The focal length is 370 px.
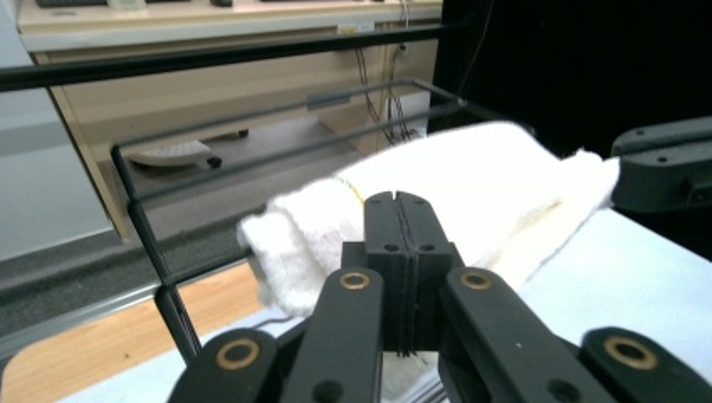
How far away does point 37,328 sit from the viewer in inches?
41.14

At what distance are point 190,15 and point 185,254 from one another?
795 millimetres

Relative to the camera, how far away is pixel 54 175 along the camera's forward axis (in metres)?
1.106

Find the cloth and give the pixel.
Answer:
[471,177]

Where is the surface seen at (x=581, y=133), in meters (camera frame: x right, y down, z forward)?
(0.795, -0.242, 1.279)

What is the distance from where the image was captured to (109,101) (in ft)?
3.663

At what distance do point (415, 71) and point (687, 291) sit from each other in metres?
1.409

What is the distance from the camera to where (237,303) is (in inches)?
17.21

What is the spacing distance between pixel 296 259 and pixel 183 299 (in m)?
0.389

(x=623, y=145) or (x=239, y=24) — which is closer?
(x=623, y=145)

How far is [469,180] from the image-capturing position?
0.131 meters

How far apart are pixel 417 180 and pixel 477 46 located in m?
1.408

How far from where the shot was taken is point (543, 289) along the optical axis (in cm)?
45.7

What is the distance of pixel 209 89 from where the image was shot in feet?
4.155

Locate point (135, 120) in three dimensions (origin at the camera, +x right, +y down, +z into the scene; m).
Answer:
(-0.723, -0.267, 1.183)

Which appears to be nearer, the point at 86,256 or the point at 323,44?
the point at 323,44

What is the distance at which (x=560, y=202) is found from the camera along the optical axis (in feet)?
0.461

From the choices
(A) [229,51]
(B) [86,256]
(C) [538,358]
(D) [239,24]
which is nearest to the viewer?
(C) [538,358]
